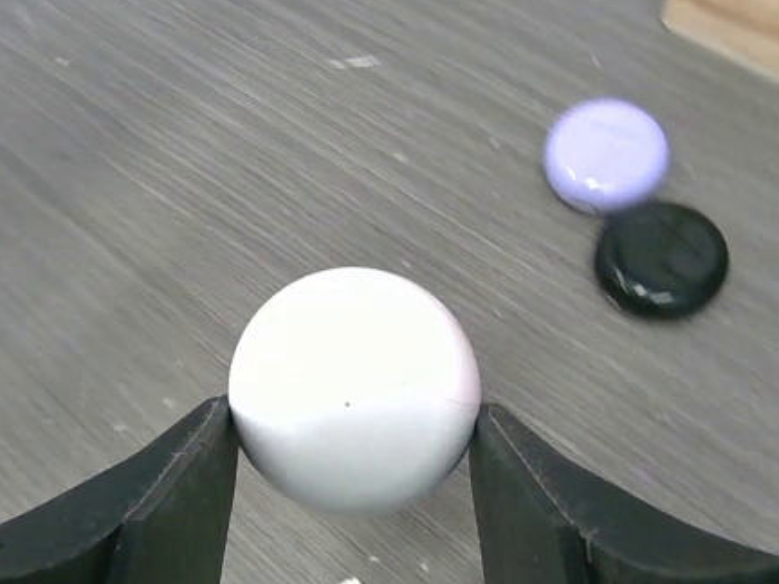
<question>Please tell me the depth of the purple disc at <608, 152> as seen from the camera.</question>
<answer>I'd estimate 11.1 inches.</answer>
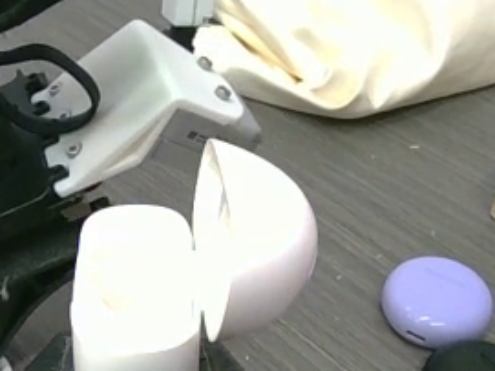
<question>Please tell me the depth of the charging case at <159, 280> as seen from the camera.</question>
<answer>I'd estimate 4.6 inches.</answer>
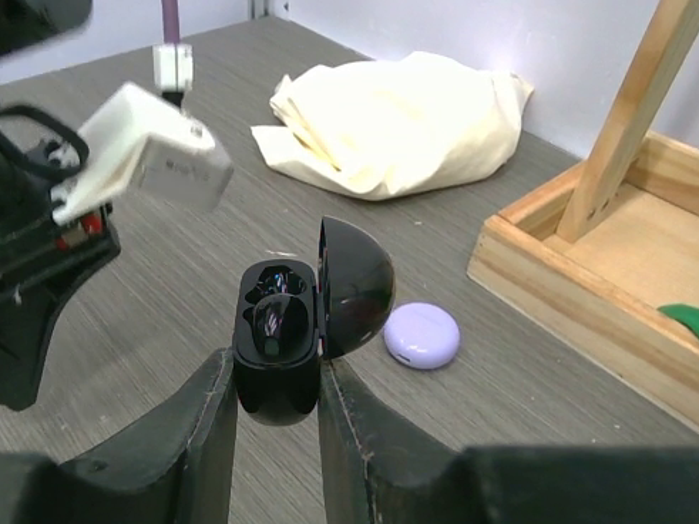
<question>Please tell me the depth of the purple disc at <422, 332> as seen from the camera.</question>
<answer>I'd estimate 14.1 inches.</answer>
